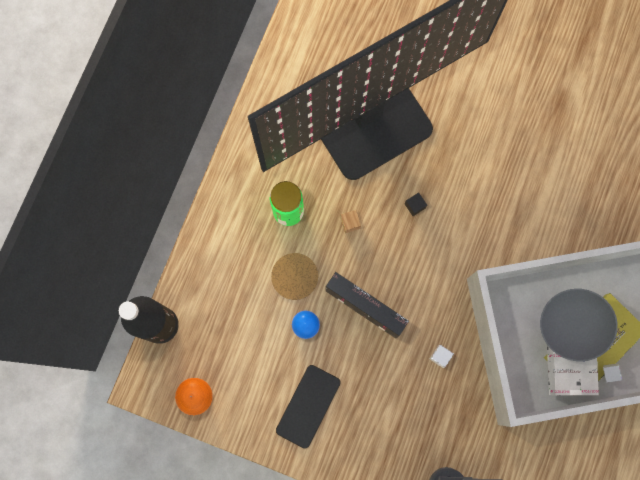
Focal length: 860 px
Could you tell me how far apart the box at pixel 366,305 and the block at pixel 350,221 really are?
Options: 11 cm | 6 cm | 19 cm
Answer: 19 cm
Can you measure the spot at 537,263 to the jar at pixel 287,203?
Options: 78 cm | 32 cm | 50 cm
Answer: 50 cm
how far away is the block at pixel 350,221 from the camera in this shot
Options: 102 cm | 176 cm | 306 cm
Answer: 176 cm
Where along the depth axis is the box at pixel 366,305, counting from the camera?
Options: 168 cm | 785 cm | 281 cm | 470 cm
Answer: 168 cm
